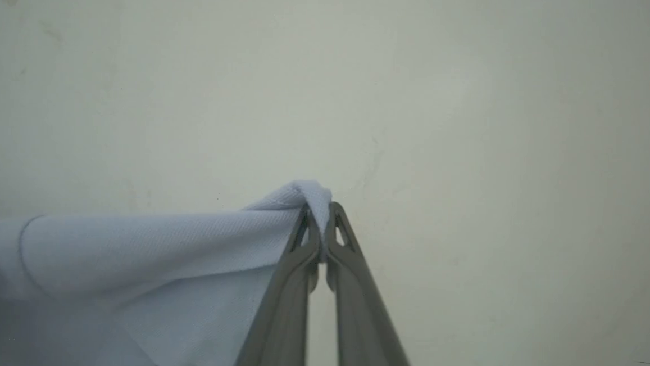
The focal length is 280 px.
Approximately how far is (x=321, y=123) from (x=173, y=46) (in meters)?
0.14

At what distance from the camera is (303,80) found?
0.730 ft

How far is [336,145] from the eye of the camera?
0.23 meters

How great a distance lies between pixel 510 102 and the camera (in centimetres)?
24.6

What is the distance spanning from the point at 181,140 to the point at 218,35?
0.10 metres

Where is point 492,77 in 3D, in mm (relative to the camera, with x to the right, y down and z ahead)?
(154, -97, 248)

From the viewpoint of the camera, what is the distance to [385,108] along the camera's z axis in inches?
9.28

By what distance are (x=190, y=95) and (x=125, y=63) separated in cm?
7.7

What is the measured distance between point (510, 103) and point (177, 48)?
0.980ft

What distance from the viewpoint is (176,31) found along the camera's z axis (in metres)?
0.23

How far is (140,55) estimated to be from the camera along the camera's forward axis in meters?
0.24

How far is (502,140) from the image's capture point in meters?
0.25

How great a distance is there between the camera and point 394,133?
23.8 centimetres

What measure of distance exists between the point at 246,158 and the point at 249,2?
0.474 feet

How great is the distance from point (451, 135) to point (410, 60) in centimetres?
7.6

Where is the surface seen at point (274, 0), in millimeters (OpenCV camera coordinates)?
(-46, -165, 244)

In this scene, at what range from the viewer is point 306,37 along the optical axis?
0.749 ft

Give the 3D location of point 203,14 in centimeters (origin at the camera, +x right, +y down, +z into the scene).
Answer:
(-10.7, -14.7, 23.3)
